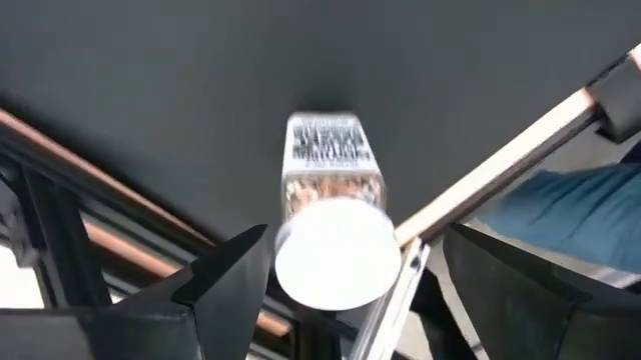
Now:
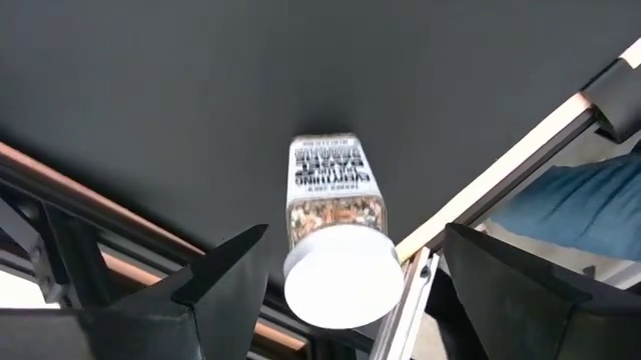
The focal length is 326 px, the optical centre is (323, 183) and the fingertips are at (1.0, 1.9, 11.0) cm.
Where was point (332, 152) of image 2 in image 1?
[331, 129]
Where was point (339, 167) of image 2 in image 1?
[338, 143]
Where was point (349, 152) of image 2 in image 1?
[348, 130]
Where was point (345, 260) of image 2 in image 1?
[341, 237]
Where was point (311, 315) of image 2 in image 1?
[302, 294]
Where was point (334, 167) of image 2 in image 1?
[333, 143]
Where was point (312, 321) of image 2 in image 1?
[301, 300]
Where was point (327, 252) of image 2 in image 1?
[323, 227]
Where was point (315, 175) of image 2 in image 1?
[314, 150]
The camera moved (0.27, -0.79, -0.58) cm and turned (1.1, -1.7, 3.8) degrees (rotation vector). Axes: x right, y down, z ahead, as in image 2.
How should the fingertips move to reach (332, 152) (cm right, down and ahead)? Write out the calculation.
In image 1: (331, 129)
Lens distortion: small
Corrected for the turn = (331, 129) rotated by (-1.1, 1.7, -3.8) degrees = (337, 135)
Disparity in y = 135 - 152 = -17 px
Pixels from centre = 135 - 183 = -48 px
Depth = (focal length * move down - pixels from centre * move ahead) / disparity = (326 * (-0.79) - (-48) * (-0.58)) / (-17) = (-257.54 - 27.84) / (-17) = -285.38 / (-17) = 16.8 cm
Right of the camera = (x - centre x) * depth / focal length = (332 - 323) * 16.8 / 326 = 0.5 cm
Down from the camera = (y - centre y) * depth / focal length = (152 - 183) * 16.8 / 326 = -1.6 cm
From the fingertips = (right, down, depth) - fingertips = (0.5, -1.6, 16.8) - (1.0, 1.9, 11.0) = (-0.5, -3.5, 5.8) cm
If I closed now, would that point be between the fingertips? no
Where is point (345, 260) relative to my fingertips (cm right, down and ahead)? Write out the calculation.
In image 1: (341, 237)
Lens distortion: small
Corrected for the turn = (341, 237) rotated by (-1.1, 1.7, -3.8) degrees = (355, 242)
Disparity in y = 242 - 260 = -18 px
Pixels from centre = 242 - 183 = 59 px
Depth = (focal length * move down - pixels from centre * move ahead) / disparity = (326 * (-0.79) - 59 * (-0.58)) / (-18) = (-257.54 - (-34.22)) / (-18) = -223.32 / (-18) = 12.4 cm
Right of the camera = (x - centre x) * depth / focal length = (345 - 323) * 12.4 / 326 = 0.8 cm
Down from the camera = (y - centre y) * depth / focal length = (260 - 183) * 12.4 / 326 = 2.9 cm
From the fingertips = (right, down, depth) - fingertips = (0.8, 2.9, 12.4) - (1.0, 1.9, 11.0) = (-0.2, 1.0, 1.4) cm
If I closed now, would that point be between the fingertips? maybe
